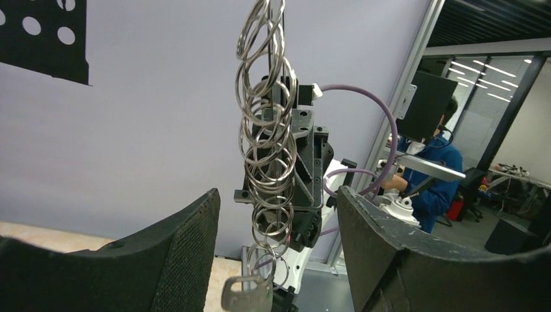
Prompt: Depth to the surface at (481, 57), please.
Response: 172.4 inches.

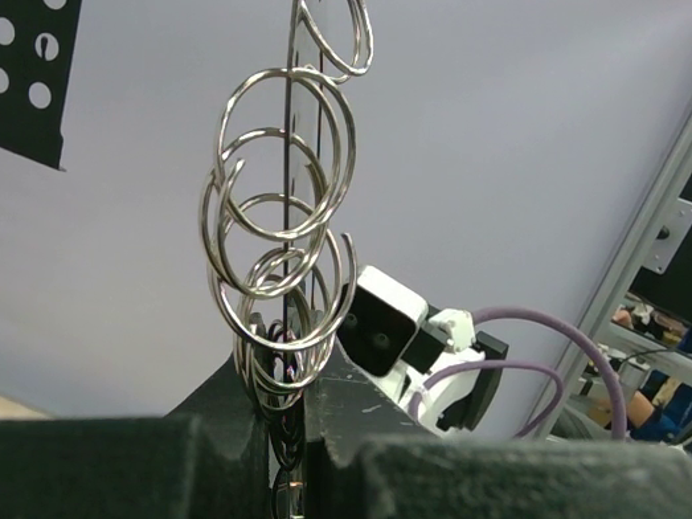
Prompt: Depth to the surface at (377, 335), please.
Response: 11.0 inches.

